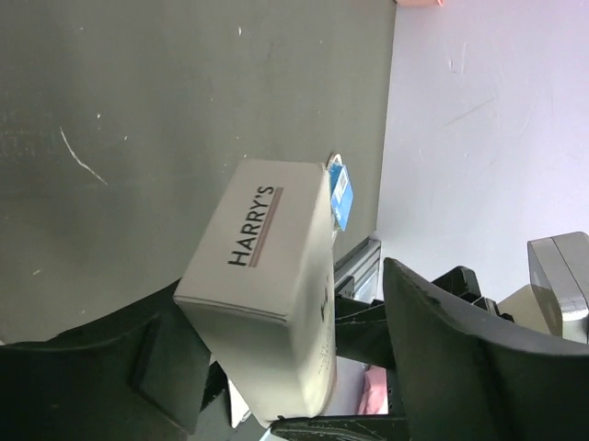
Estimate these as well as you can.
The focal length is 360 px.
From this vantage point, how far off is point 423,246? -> 82.4 centimetres
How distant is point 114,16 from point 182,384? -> 20.9 centimetres
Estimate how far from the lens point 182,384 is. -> 9.9 centimetres
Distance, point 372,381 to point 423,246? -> 36.3 centimetres
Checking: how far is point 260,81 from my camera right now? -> 34.4 centimetres
